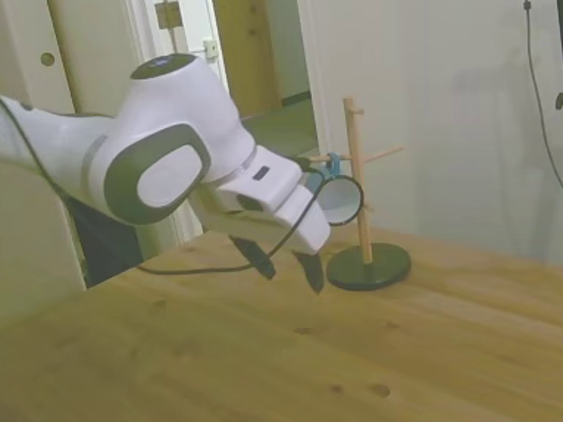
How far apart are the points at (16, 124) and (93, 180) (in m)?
0.098
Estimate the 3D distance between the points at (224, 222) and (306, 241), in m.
0.140
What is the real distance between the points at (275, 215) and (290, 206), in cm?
1.8
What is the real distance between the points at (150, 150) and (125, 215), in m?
0.066
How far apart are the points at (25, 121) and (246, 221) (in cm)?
25.9
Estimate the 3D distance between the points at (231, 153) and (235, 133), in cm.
2.3
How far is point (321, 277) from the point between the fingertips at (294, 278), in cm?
5.1
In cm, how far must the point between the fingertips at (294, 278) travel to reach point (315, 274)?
5.9
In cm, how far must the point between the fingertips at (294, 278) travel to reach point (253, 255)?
6.4
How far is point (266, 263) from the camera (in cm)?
79.2
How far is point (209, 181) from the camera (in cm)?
63.1
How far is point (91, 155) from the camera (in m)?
0.560
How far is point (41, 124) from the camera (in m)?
0.585
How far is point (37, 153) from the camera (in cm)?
58.6
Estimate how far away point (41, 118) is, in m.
0.587
